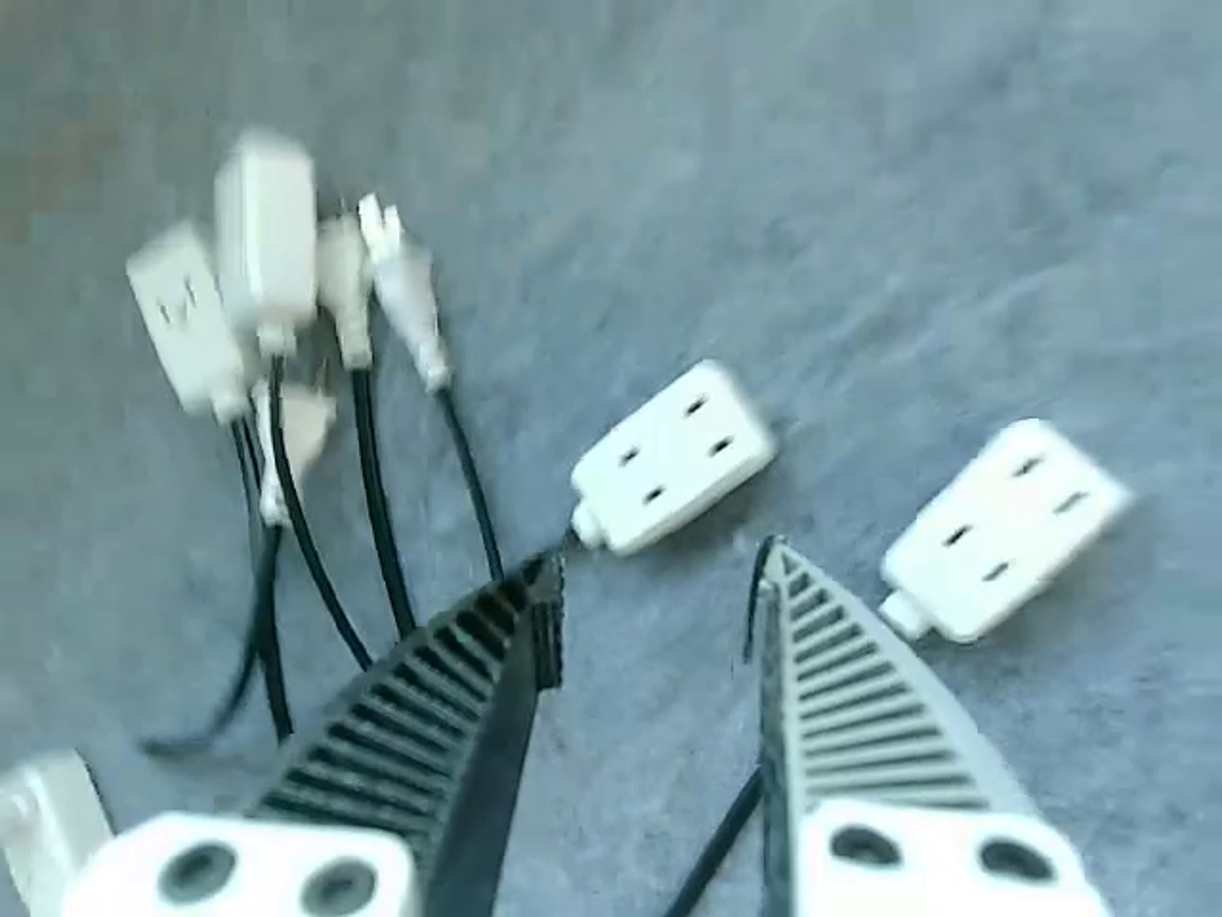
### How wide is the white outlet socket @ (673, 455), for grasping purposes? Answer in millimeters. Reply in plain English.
To grasp the white outlet socket @ (673, 455), the gripper must open about 32 mm.

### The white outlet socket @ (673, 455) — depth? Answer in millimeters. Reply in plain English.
Seen from the camera, the white outlet socket @ (673, 455) lies at a depth of 224 mm.

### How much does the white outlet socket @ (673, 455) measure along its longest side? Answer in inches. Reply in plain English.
End to end, the white outlet socket @ (673, 455) spans about 2.3 in.

